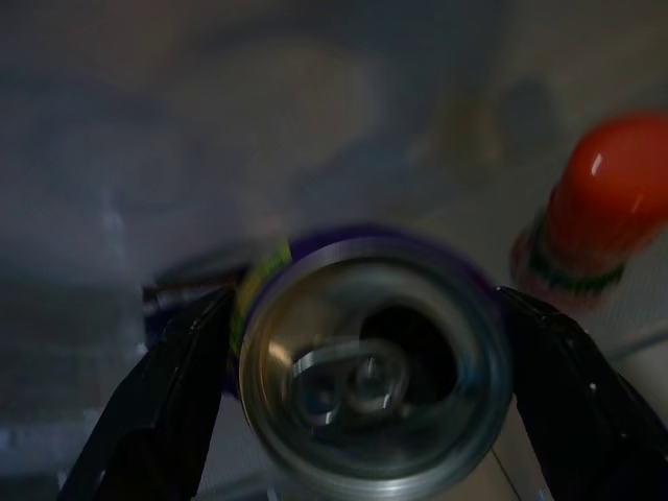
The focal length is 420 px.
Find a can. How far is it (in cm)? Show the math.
Location: (370, 350)
Edge pixels: (234, 363), (509, 363)
Size in the image = 509 - 234 = 275 px
True size ≈ 5.9 cm
Distance from the camera = focal length · true size / size in the image = 420 · 5.9 / 275 = 9.0 cm
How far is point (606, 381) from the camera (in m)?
0.07
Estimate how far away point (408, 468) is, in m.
0.09
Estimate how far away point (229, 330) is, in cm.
9.6
